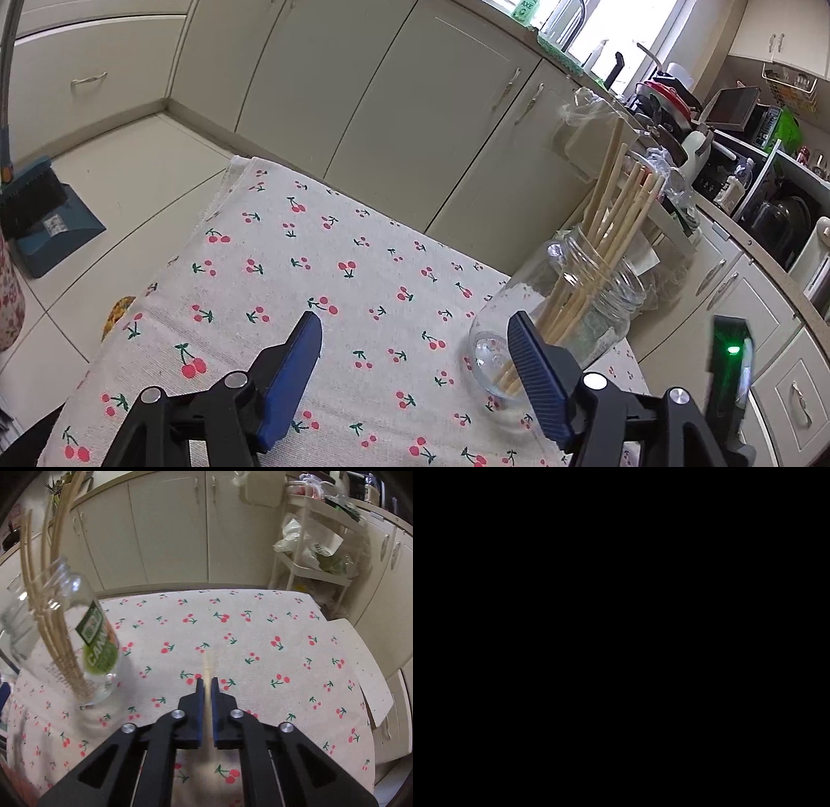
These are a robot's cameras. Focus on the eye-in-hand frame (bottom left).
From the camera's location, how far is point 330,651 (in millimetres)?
141

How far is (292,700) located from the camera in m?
0.115

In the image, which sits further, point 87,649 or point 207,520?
point 207,520

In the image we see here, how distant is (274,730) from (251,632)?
0.367 ft

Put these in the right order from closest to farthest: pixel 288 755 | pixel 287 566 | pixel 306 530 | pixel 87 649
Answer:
pixel 288 755 < pixel 87 649 < pixel 306 530 < pixel 287 566

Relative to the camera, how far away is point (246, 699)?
121 millimetres

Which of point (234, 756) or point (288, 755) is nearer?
point (288, 755)

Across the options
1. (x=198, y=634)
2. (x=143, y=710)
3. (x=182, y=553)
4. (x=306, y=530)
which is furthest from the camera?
(x=182, y=553)

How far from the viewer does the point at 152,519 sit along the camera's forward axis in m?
0.589

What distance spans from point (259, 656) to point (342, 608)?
0.811 metres

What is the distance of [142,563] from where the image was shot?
0.797m

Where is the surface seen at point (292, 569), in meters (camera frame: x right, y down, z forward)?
(0.332, -0.271, 0.508)

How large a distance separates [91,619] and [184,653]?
92mm

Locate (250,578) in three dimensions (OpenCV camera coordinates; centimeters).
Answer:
(24.1, -33.6, 82.4)

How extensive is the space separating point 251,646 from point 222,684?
0.049 meters

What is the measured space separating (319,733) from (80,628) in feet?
0.626

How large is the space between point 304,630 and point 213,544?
0.710m

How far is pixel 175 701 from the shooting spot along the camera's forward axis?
0.401 ft

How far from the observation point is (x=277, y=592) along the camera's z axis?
0.673 ft

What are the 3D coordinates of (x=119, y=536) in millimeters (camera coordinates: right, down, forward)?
(-476, -568, 647)

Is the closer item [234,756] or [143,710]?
[234,756]

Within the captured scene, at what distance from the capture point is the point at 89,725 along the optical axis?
10.3cm

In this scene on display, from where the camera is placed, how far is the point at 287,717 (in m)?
0.106
